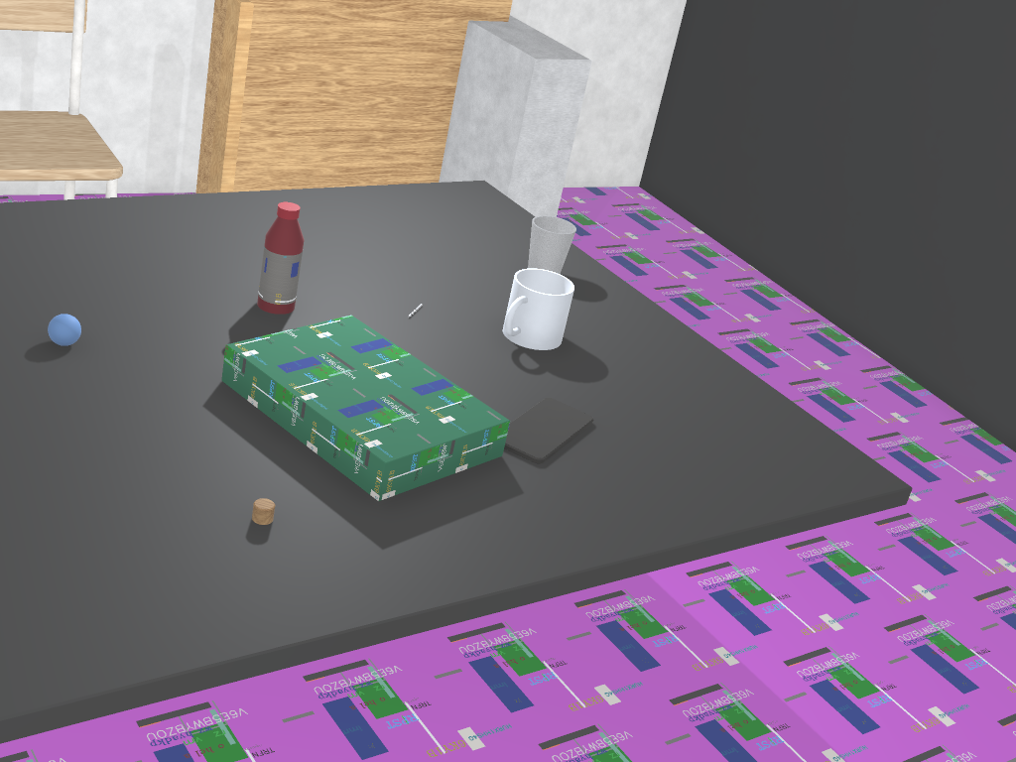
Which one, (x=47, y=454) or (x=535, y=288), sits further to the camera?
(x=535, y=288)

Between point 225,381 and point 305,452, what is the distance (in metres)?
0.17

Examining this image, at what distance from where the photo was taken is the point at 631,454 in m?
1.77

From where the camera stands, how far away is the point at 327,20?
12.871ft

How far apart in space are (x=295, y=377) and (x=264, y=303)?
281mm

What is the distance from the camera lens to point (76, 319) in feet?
5.67

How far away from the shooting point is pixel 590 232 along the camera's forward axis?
16.507 ft

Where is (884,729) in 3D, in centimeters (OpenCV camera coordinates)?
(77.7, 72.0, 286.7)

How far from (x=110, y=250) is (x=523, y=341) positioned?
60.8 centimetres

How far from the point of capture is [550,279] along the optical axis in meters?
2.02

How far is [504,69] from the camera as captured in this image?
4.07 meters

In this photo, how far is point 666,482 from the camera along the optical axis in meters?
1.73

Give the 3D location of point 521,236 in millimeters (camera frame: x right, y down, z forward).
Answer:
(23, -245, 2356)

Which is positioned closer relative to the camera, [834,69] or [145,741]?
[145,741]

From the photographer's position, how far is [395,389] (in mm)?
1695

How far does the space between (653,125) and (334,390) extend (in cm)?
401.4

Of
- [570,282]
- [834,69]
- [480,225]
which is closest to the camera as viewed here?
[570,282]
